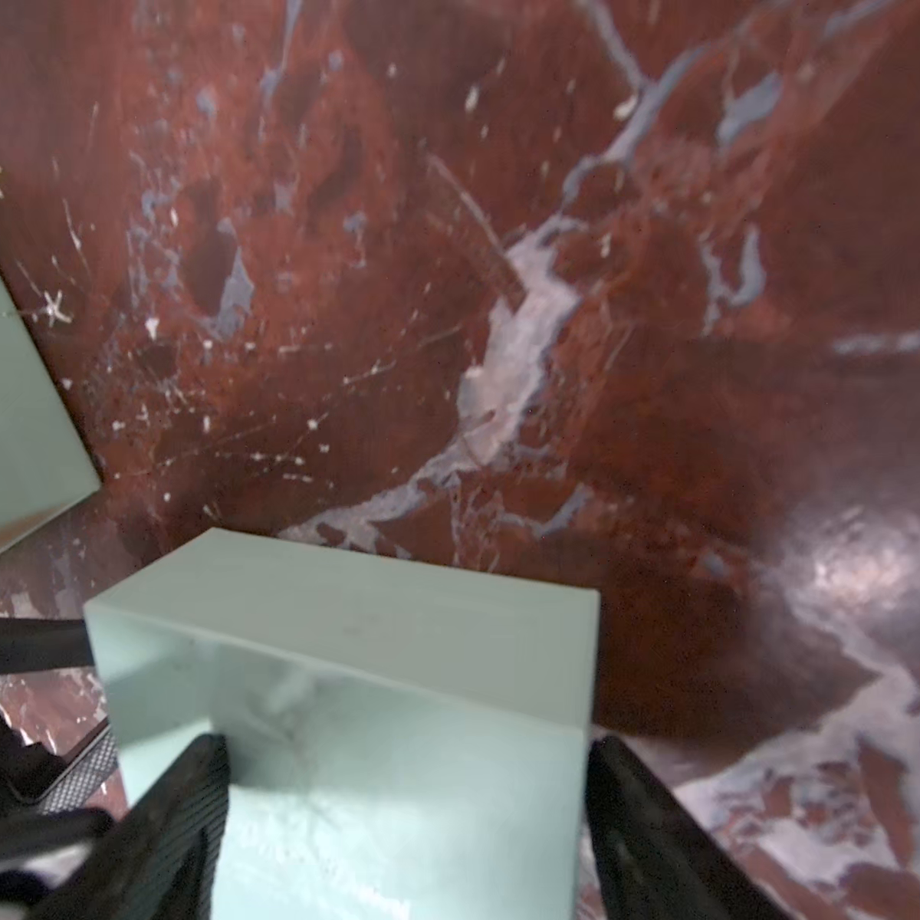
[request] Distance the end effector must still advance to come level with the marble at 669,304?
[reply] It's 2.0 cm.
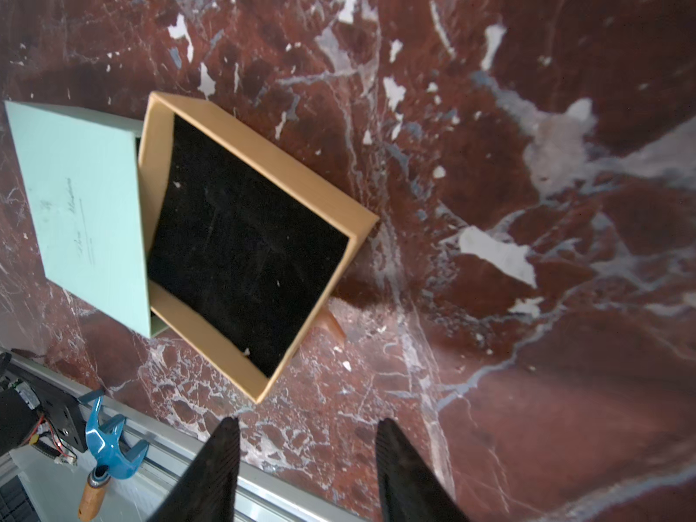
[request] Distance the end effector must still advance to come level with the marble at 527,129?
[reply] It's 3.2 cm.
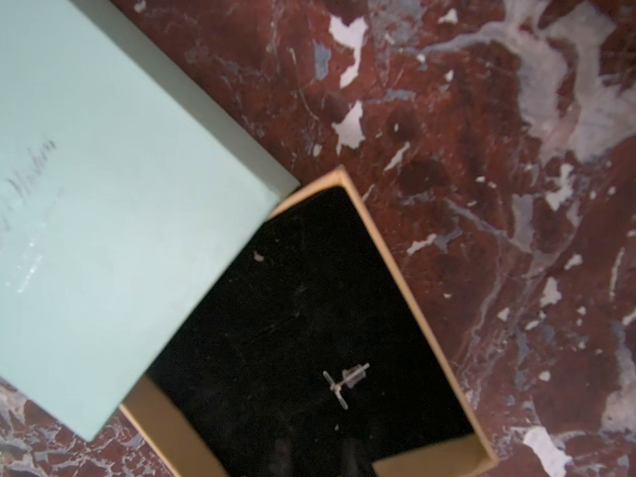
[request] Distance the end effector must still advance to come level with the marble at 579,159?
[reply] It's 4.1 cm.
